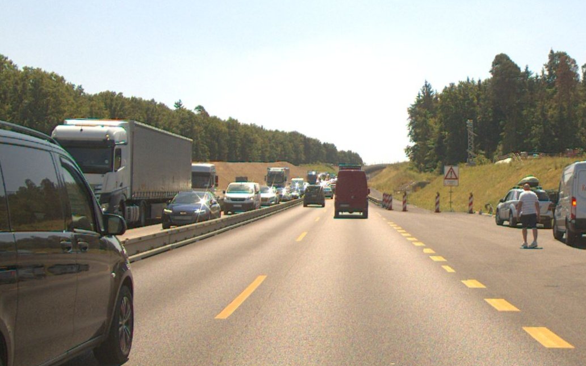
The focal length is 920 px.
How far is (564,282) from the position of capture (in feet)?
51.9

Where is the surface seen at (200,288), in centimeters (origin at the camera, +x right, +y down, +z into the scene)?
(-148, 162, 1486)

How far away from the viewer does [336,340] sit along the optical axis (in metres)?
9.65

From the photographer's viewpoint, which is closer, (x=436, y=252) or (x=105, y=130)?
(x=436, y=252)

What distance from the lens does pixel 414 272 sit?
18.0 m

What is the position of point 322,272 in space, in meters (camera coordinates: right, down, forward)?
(0.57, 1.66, 17.88)

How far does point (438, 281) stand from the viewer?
52.9 feet

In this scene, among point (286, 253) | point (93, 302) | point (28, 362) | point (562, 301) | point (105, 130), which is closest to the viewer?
point (28, 362)

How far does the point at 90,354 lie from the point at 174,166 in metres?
37.3

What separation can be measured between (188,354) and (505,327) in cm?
385

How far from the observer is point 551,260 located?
69.0 ft

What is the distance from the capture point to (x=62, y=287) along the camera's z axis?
656 cm

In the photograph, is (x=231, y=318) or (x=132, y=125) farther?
(x=132, y=125)

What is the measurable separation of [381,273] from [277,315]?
245 inches

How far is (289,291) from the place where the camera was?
47.0 ft

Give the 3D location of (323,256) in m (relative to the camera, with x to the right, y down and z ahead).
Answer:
(0.75, 1.68, 22.01)

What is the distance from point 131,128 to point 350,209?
1867 centimetres

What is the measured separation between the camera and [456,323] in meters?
10.8

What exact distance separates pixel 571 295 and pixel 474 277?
2842mm

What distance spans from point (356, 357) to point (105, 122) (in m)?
29.1

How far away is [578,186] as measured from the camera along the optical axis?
89.5ft

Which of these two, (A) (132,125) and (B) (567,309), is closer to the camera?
(B) (567,309)

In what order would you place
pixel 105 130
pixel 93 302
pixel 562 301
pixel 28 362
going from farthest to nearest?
pixel 105 130
pixel 562 301
pixel 93 302
pixel 28 362
